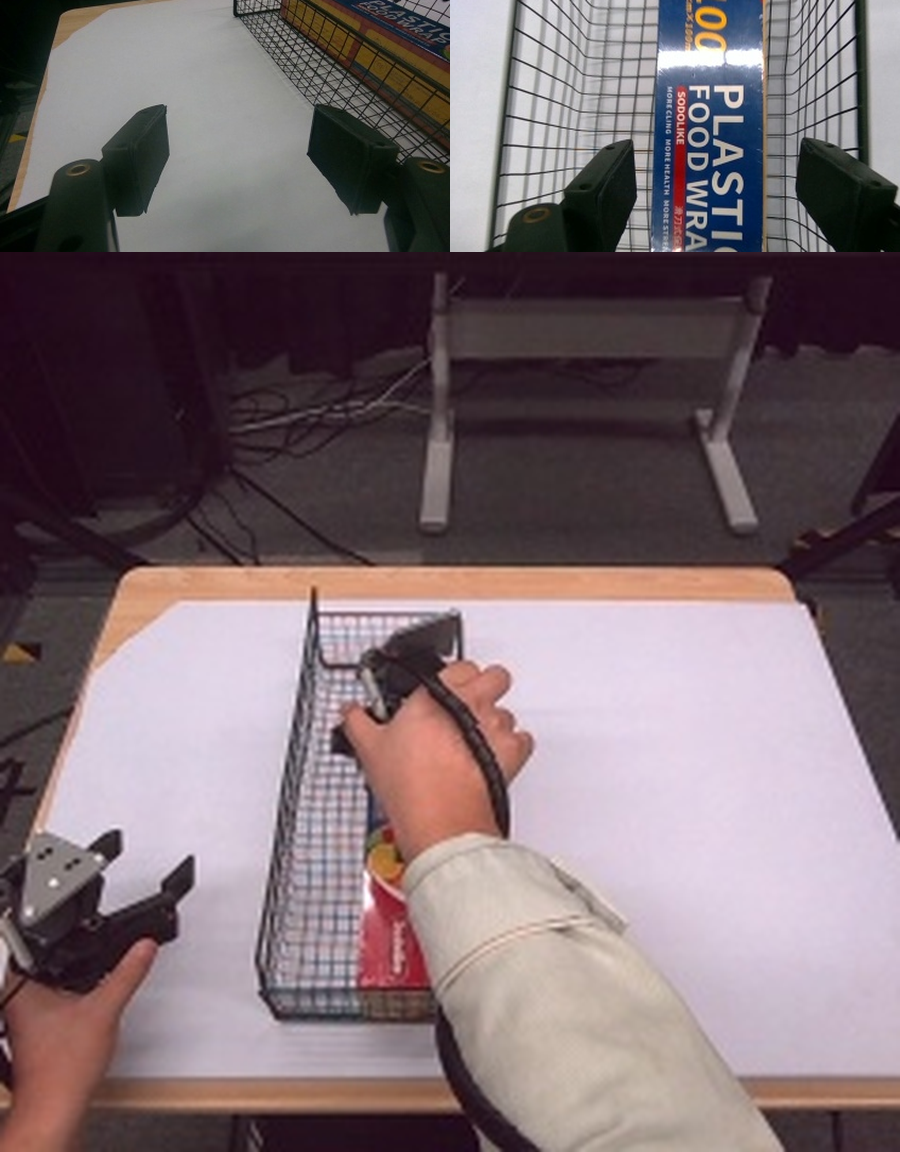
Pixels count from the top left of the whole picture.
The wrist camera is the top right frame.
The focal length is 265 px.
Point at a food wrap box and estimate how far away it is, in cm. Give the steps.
Location: (709, 144)
Edges: (654, 136), (761, 139)
Apparent size = sqrt((761 - 654)^2 + (139 - 136)^2) = 107 px
Real size ≈ 4.9 cm
Distance = focal length * real size / apparent size = 265 * 4.9 / 107 = 12.1 cm
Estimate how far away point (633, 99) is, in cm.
18.9
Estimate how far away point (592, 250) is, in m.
0.069
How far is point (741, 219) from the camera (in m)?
0.115
